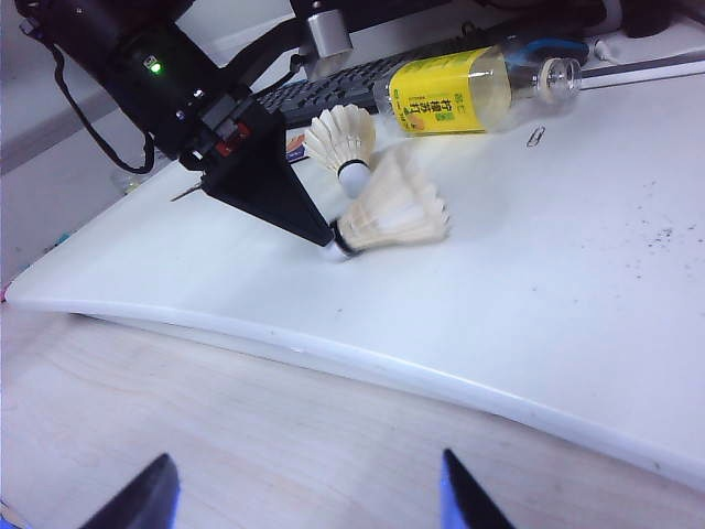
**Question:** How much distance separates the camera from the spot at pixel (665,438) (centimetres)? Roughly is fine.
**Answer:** 17 centimetres

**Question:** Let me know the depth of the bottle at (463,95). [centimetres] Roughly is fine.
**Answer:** 39 centimetres

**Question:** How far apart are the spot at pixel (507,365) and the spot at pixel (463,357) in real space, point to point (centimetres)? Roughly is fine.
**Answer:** 2 centimetres

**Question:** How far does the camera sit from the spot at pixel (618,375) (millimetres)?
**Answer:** 197 millimetres

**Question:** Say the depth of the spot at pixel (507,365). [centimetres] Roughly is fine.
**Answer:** 22 centimetres

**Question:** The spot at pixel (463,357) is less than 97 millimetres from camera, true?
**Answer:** No

